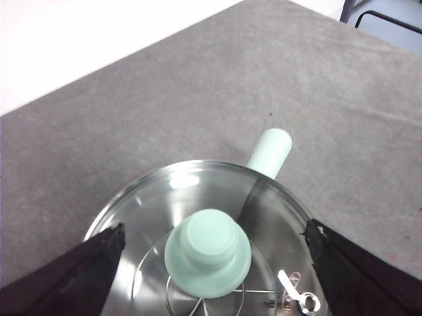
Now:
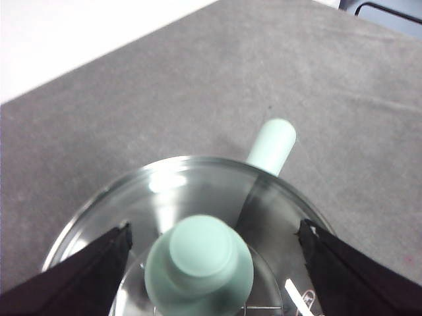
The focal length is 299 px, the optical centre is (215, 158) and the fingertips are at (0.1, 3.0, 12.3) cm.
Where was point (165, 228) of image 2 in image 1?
[177, 219]
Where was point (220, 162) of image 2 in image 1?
[225, 165]
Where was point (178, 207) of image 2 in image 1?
[188, 203]
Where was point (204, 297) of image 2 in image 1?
[211, 272]
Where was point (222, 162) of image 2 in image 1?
[227, 166]
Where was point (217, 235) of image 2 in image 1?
[224, 225]
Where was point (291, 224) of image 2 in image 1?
[285, 221]
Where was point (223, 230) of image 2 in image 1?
[229, 221]
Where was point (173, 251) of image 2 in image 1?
[189, 235]
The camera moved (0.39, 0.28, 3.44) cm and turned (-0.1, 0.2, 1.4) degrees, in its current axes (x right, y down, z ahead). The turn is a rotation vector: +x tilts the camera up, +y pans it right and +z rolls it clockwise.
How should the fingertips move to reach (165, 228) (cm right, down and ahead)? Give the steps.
Match in image 1: (177, 219)
Lens distortion: small, but the parallax is too slight for a reliable depth
Depth by eye ≈ 18.6 cm
Right of the camera = (x − centre x) × depth ÷ focal length = (165 − 215) × 18.6 ÷ 299 = -3.1 cm
Down from the camera = (y − centre y) × depth ÷ focal length = (228 − 158) × 18.6 ÷ 299 = 4.4 cm
From the fingertips = (right, down, depth) − fingertips = (-3.1, 4.4, 18.6) − (0.1, 3.0, 12.3) = (-3.2, 1.4, 6.3) cm
If I closed now, would that point be between the fingertips? no
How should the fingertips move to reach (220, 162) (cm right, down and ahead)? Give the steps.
Match in image 1: (225, 165)
Lens distortion: small
Without the rotation = (225, 165) rotated by (0.1, -0.2, -1.4) degrees = (224, 164)
Shift in x = 224 − 220 = 4 px, too small to triangulate
Depth by eye ≈ 19.8 cm
Right of the camera = (x − centre x) × depth ÷ focal length = (220 − 215) × 19.8 ÷ 299 = 0.3 cm
Down from the camera = (y − centre y) × depth ÷ focal length = (162 − 158) × 19.8 ÷ 299 = 0.3 cm
From the fingertips = (right, down, depth) − fingertips = (0.3, 0.3, 19.8) − (0.1, 3.0, 12.3) = (0.2, -2.7, 7.5) cm
If I closed now, would that point be between the fingertips? no
